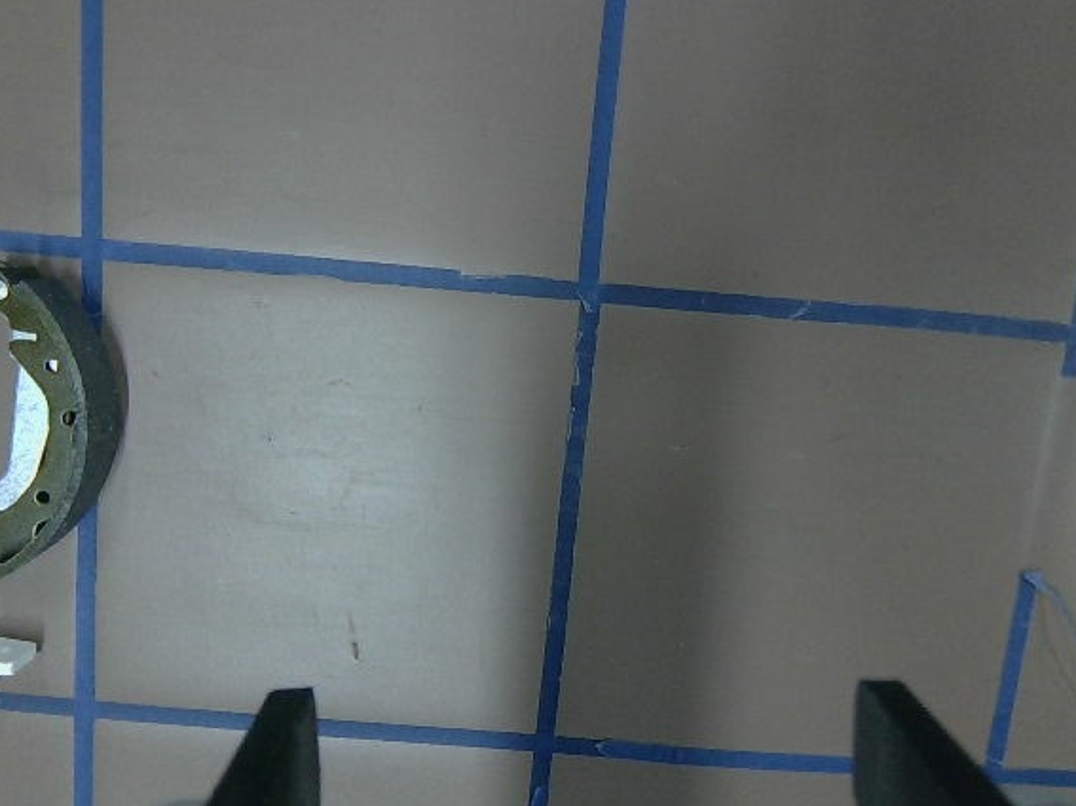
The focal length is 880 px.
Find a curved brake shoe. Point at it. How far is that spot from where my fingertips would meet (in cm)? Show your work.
Where the fingertips would meet: pixel (580, 703), depth ≈ 16.0 cm
Curved brake shoe: pixel (65, 408), depth ≈ 41.4 cm
Forward = object depth - fingertip depth = 41.4 - 16.0 = 25.4 cm
Right of the fingertips ≈ -22.2 cm
Down from the fingertips ≈ -4.8 cm
Total distance = sqrt(forward^2 + right^2 + down^2) = sqrt(25.4^2 + (-22.2)^2 + (-4.8)^2) = 34.1 cm
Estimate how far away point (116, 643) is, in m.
0.453
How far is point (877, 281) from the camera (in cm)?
42.6
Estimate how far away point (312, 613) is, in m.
0.451
